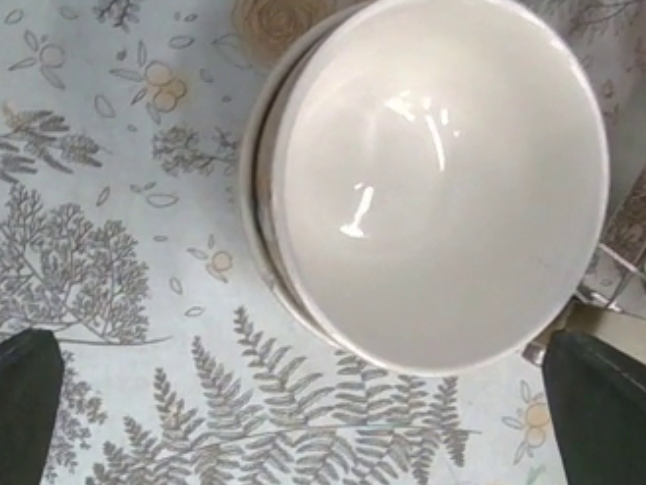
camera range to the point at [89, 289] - 11.9 inches
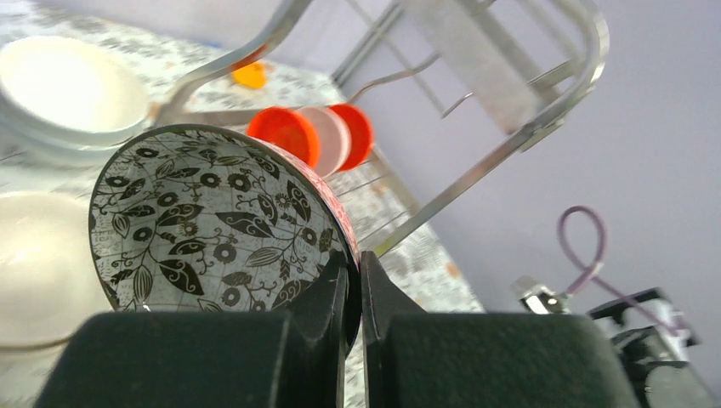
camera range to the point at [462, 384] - 1.2 inches
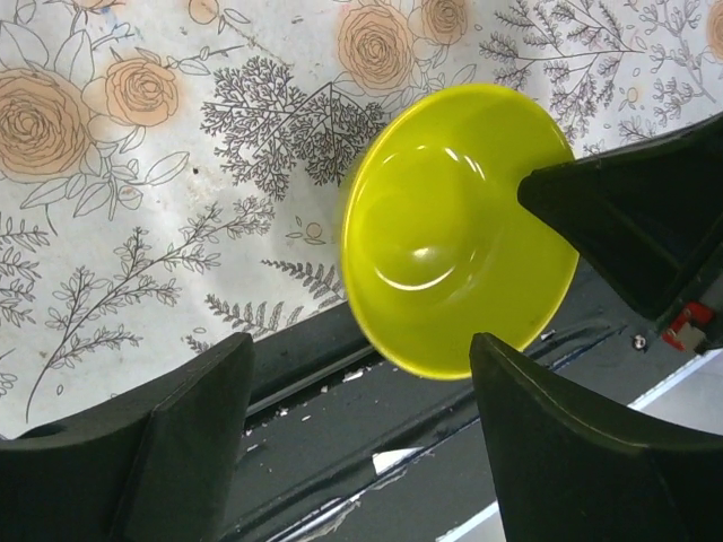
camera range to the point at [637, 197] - 6.9 inches
